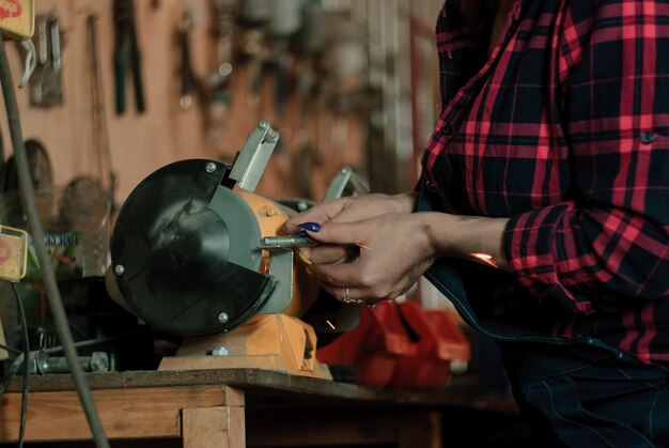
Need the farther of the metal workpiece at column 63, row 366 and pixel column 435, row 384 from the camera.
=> Probably pixel column 435, row 384.
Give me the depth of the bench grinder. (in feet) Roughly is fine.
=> Maybe 6 ft.
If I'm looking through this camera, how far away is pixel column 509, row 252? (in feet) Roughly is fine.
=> 6 ft or so.
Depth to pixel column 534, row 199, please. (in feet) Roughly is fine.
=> It's roughly 6 ft from the lens.
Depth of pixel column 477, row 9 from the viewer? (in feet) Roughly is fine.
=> 7 ft, roughly.
